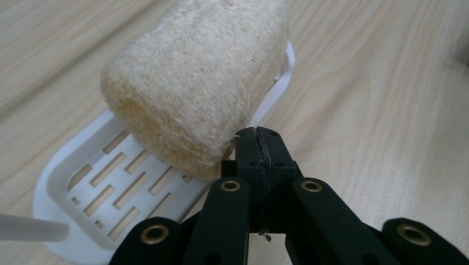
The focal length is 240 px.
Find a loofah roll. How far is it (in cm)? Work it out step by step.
Location: (200, 77)
Edges: (145, 34), (259, 100)
Size in the image = sqrt((259 - 145)^2 + (100 - 34)^2) = 132 px
Actual size: about 5.1 cm
Depth = focal length * actual size / size in the image = 240 * 5.1 / 132 = 9.3 cm
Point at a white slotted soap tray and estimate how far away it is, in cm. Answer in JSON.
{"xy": [104, 182], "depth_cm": 12.6}
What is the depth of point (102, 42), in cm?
17.2
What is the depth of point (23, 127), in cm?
14.1
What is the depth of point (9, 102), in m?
0.148
